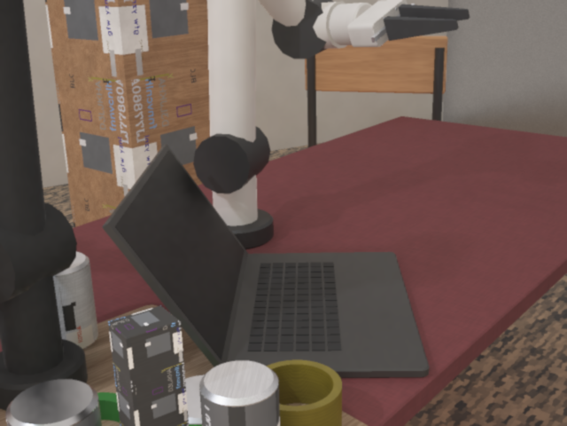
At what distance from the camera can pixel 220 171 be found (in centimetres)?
117.3

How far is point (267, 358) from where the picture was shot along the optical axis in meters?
0.857

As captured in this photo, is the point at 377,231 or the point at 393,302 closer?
the point at 393,302

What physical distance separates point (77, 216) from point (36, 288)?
1333 mm

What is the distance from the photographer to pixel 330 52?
2.199m

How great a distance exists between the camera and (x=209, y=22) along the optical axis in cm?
112.7

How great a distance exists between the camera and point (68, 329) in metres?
0.887

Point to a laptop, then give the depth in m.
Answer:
(263,290), 1.027 m

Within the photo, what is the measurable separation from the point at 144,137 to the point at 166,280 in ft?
3.527

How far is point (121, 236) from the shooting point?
2.594ft

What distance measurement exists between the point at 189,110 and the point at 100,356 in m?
1.143

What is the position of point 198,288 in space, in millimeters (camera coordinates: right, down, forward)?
(-103, 92, 898)

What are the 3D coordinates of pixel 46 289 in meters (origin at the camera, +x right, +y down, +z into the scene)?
(-0.251, 0.081, 0.779)

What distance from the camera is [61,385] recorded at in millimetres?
632

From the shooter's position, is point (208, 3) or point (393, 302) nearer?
point (393, 302)

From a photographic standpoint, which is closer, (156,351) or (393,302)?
(156,351)

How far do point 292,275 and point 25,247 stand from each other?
1.431ft

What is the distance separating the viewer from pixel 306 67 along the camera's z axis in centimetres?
223.4
